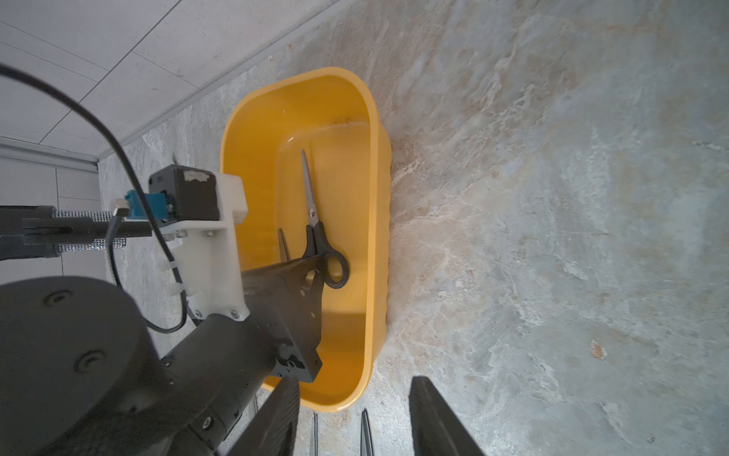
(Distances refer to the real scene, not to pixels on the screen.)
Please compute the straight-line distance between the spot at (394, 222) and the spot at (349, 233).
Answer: 2 in
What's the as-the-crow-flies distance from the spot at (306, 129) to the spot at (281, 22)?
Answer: 5 in
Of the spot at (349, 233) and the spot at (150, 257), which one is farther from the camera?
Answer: the spot at (150, 257)
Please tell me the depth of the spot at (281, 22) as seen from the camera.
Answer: 12 in
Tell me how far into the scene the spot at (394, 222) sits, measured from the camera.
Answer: 9 in
